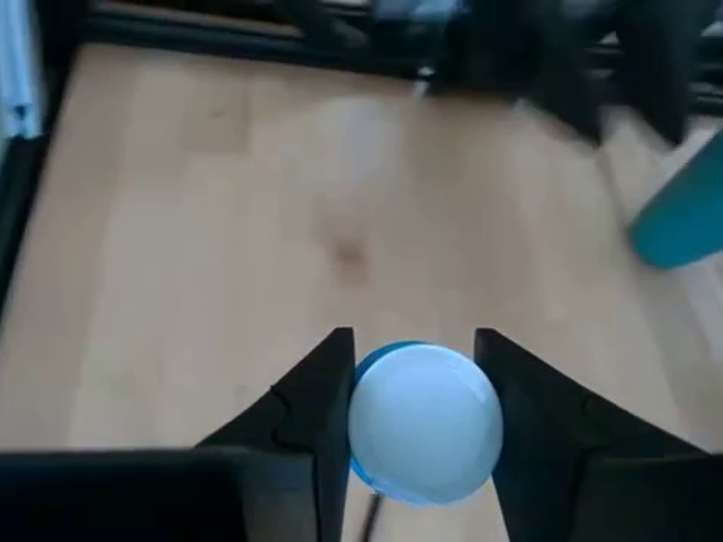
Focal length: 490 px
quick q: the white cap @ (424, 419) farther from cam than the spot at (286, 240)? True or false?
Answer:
false
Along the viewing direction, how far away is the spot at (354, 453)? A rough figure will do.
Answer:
8 cm from the camera.
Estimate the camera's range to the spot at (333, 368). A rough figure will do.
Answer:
8 cm from the camera.
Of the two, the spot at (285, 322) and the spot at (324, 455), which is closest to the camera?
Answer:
The spot at (324, 455) is in front.
